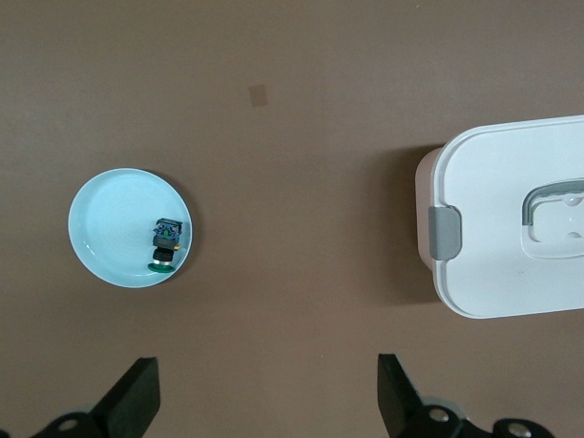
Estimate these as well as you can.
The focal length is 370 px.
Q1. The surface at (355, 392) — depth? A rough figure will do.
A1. approx. 64cm

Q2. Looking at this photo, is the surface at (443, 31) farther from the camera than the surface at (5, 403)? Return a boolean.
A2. false

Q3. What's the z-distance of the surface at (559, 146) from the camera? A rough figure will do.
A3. approx. 42cm

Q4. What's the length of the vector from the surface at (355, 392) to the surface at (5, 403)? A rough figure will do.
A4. approx. 59cm

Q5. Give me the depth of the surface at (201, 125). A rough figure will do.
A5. approx. 55cm

